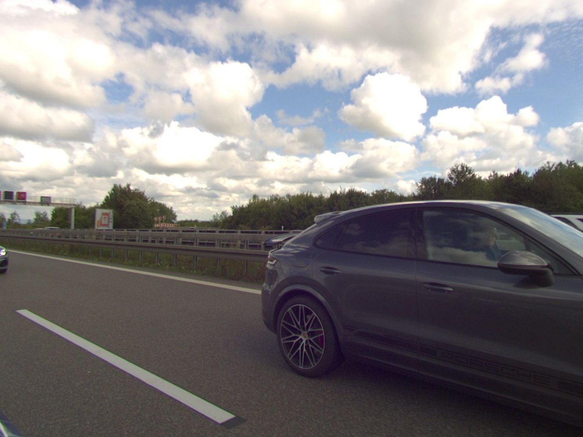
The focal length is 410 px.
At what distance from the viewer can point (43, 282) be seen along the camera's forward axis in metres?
11.2

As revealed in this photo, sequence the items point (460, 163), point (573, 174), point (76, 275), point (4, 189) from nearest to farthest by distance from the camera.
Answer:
point (76, 275), point (460, 163), point (573, 174), point (4, 189)

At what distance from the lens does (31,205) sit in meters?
80.8

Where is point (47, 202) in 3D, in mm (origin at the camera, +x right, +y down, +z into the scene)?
(-47138, -2970, 82541)

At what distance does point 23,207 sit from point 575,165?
330 feet

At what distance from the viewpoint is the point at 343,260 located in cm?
549

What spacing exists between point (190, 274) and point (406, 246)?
892cm

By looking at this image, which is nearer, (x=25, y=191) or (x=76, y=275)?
(x=76, y=275)

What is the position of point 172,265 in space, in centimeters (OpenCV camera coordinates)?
(-428, 167, 1506)

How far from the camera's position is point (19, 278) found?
484 inches

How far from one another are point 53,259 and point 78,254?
197cm

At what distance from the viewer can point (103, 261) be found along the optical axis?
56.9 feet

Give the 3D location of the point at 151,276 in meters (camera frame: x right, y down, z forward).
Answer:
(-3.97, 1.62, 11.95)

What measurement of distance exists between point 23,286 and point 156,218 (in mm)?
72582

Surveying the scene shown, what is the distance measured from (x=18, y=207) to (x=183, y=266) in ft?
263

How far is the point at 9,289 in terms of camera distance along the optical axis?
10.2m

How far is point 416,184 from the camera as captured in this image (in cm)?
5541

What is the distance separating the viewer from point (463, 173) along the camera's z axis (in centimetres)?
5075

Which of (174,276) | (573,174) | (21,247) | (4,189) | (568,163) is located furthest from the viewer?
(4,189)

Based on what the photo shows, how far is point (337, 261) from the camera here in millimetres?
5640

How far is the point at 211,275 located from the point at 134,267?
14.0 ft

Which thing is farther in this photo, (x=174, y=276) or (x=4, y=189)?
(x=4, y=189)

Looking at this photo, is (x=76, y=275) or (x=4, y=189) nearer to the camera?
(x=76, y=275)
